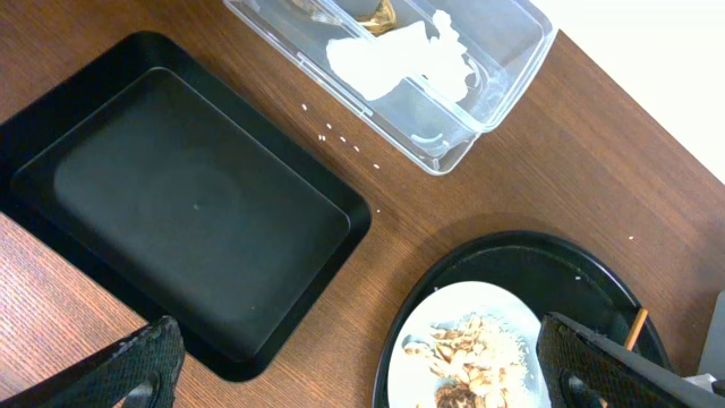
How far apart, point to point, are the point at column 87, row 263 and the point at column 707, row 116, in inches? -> They're about 29.7 in apart.
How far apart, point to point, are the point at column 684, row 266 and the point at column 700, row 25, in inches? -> They're about 12.1 in apart.
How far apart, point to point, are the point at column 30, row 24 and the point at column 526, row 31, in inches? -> They're about 19.4 in apart.
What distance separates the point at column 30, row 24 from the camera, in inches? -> Roughly 13.1 in from the viewpoint.
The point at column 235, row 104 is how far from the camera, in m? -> It's about 0.346 m away.
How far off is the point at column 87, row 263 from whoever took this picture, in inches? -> Approximately 11.6 in.
